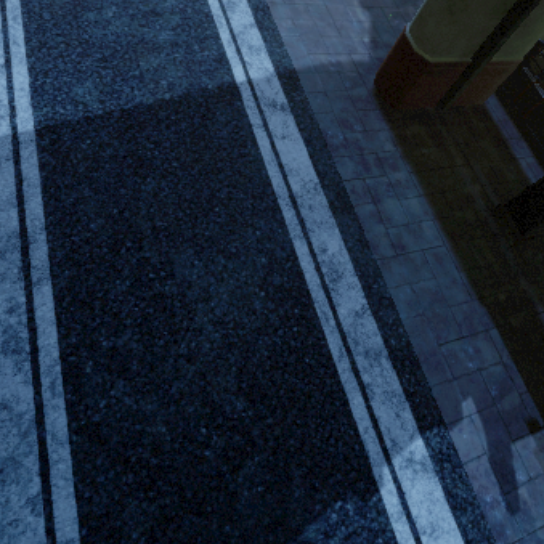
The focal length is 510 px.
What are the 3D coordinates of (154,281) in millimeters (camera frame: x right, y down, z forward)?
(-1301, 56, 5922)

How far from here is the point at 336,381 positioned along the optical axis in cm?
608

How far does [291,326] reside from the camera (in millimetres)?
6178

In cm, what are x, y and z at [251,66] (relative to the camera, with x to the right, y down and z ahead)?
(-33, -324, 763)

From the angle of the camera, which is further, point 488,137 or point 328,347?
point 488,137

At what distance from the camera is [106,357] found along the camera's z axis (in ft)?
18.0

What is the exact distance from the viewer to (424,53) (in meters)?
7.00

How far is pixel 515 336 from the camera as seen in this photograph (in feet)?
23.1

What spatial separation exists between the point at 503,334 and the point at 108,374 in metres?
4.94

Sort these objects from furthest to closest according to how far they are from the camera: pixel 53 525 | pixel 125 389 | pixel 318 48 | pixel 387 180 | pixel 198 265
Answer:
pixel 318 48 > pixel 387 180 > pixel 198 265 > pixel 125 389 > pixel 53 525

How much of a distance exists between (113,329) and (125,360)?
345 mm

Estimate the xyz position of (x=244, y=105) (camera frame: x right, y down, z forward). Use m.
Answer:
(-0.40, -2.49, 7.29)

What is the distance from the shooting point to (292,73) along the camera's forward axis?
7.83m

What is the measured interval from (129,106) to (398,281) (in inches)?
169

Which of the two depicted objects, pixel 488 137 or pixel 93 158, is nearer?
pixel 93 158

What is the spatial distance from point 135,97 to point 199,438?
4366 millimetres

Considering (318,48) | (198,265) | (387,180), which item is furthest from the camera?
(318,48)

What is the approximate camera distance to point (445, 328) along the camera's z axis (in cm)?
676

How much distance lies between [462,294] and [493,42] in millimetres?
3689

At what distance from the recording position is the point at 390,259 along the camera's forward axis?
22.8ft

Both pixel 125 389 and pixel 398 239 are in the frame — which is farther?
pixel 398 239

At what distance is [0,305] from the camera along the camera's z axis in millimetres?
5393

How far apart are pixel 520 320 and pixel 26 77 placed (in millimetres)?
7357
